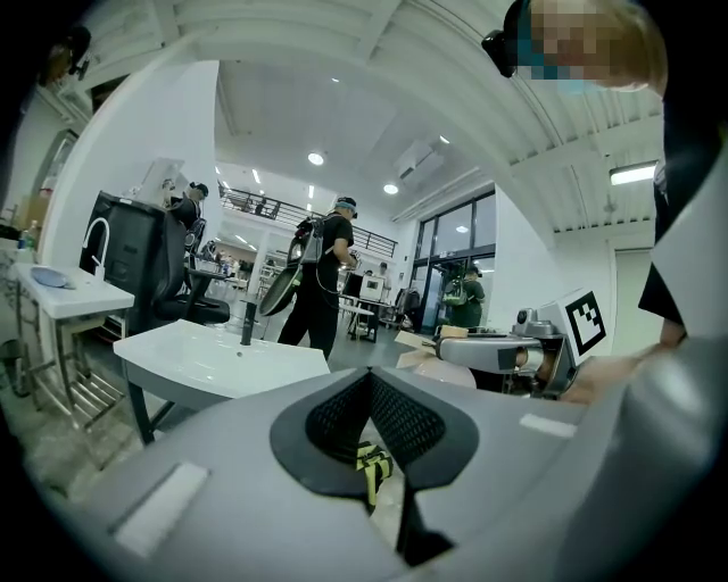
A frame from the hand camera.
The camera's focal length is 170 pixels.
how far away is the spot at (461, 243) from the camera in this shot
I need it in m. approx. 4.6 metres
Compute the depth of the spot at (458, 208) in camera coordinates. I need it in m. approx. 4.9 metres
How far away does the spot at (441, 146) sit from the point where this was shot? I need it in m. approx. 3.8 metres
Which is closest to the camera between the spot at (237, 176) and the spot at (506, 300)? the spot at (506, 300)
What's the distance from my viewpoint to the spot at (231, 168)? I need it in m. approx. 5.0 metres
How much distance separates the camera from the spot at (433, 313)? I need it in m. approx. 5.5 metres
